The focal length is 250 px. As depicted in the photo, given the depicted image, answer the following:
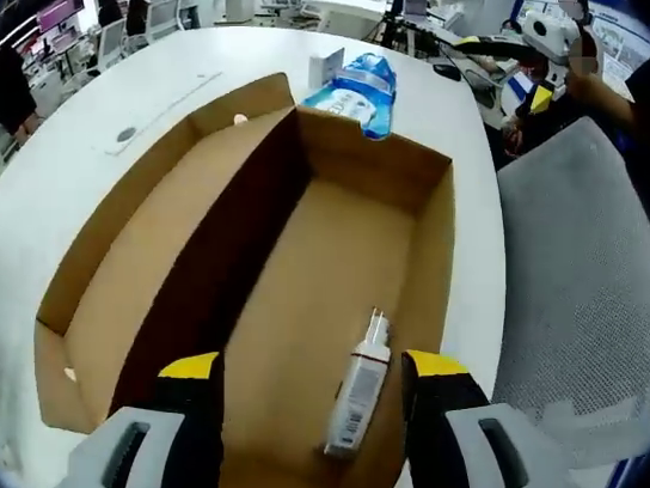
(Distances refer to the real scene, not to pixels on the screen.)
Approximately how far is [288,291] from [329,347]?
59 millimetres

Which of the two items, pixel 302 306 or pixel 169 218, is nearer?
pixel 169 218

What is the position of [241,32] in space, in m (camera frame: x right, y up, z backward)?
(-0.268, 0.706, -0.588)

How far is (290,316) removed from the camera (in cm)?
20.4

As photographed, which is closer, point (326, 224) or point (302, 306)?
point (302, 306)

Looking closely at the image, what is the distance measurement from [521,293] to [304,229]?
0.280 metres

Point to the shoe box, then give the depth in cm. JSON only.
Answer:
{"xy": [317, 258], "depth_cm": 23.2}

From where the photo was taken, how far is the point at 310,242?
9.42 inches

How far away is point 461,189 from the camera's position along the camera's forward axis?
313 mm

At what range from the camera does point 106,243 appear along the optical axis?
18.6 cm

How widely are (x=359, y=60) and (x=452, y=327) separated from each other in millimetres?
463

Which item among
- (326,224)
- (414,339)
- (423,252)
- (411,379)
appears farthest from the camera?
(326,224)

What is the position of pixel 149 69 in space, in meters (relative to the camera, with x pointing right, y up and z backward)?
(-0.466, 0.472, -0.433)

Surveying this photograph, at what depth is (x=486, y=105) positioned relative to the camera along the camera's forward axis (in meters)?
1.391

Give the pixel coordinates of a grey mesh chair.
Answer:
(593, 270)

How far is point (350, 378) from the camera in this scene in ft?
0.528

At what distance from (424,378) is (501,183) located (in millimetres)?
406

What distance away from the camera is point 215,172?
17.3cm

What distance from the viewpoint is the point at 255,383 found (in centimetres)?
17.3
